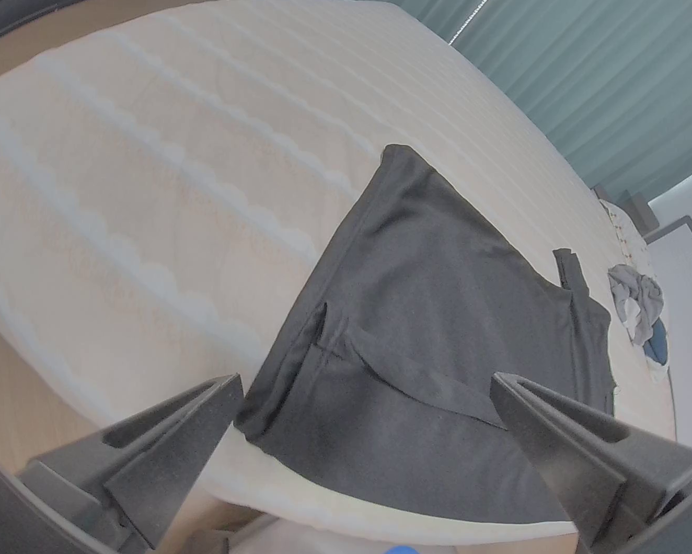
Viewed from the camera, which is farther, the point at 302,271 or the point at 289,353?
the point at 302,271

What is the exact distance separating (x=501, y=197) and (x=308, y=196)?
34.1 centimetres

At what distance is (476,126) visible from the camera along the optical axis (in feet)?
1.597

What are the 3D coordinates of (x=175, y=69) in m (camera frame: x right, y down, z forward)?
(-0.173, -0.198, 0.196)

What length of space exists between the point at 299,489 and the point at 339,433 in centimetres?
4.2

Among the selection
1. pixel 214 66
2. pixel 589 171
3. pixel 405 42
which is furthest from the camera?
pixel 589 171

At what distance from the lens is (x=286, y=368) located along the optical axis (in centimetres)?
15.4

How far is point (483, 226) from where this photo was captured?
0.305m

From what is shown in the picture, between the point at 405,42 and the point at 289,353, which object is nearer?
the point at 289,353

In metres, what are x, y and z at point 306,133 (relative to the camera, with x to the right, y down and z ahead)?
(-0.040, -0.139, 0.242)

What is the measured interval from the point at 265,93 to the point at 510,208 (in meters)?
0.397

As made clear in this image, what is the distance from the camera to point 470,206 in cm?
30.1

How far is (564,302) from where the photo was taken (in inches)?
13.77

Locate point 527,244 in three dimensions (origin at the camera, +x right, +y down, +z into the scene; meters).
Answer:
(0.284, -0.047, 0.372)

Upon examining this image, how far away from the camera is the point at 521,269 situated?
316mm

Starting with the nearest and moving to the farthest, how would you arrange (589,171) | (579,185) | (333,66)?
(333,66), (579,185), (589,171)

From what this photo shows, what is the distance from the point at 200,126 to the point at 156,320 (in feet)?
0.517

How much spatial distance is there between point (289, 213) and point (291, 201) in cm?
1.1

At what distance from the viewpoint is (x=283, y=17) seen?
13.05 inches

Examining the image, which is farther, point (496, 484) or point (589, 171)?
point (589, 171)

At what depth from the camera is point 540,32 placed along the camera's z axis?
81.3cm

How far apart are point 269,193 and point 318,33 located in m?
0.383

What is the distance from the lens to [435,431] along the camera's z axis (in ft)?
0.597
